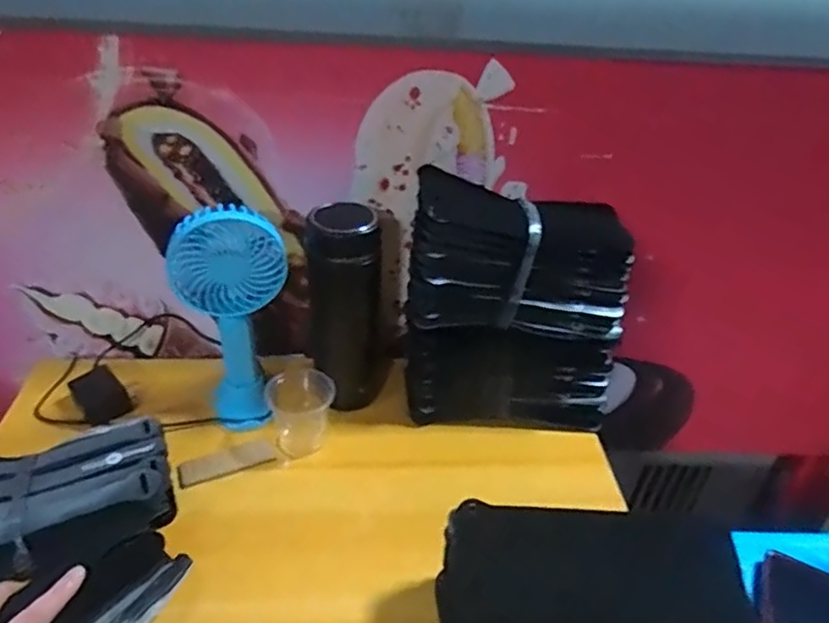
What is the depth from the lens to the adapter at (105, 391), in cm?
62.9
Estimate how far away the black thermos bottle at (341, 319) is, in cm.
62.6
